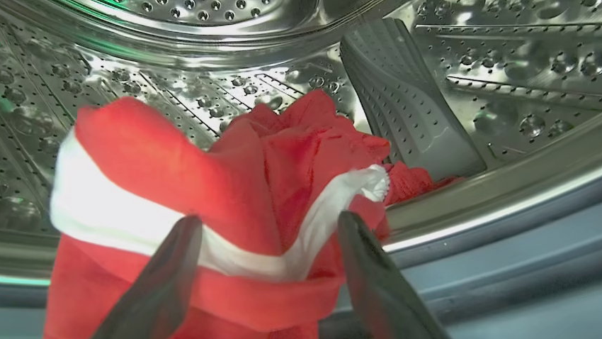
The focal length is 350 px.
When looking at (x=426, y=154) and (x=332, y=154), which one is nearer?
(x=332, y=154)

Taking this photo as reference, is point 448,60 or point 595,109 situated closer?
point 595,109

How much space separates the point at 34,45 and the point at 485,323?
13.59 inches

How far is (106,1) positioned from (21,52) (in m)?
0.093

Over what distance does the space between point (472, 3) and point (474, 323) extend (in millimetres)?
257

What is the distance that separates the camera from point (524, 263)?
0.107m

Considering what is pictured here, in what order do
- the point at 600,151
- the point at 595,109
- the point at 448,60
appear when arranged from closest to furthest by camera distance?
the point at 600,151, the point at 595,109, the point at 448,60

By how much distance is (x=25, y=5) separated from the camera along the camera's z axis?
0.274 metres

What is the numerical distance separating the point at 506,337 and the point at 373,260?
5.2 centimetres

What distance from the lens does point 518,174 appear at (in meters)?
0.125

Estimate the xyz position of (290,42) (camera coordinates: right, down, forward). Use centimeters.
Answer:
(-1.1, -12.6, 34.2)

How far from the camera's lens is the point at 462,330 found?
108 millimetres

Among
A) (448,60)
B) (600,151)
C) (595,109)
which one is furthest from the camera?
(448,60)

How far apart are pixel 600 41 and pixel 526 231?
17.0 cm

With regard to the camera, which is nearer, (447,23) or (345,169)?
(345,169)

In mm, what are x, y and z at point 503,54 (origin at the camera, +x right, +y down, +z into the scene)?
(140, -80, 246)

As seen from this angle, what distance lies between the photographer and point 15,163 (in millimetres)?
205

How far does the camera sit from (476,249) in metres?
0.116

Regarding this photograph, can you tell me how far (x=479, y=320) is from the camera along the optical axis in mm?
107

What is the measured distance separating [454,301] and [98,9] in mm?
360

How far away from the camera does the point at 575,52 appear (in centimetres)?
21.5

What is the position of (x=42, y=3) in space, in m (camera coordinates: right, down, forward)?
(-0.229, -0.147, 0.283)

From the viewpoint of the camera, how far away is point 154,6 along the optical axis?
31.6 cm
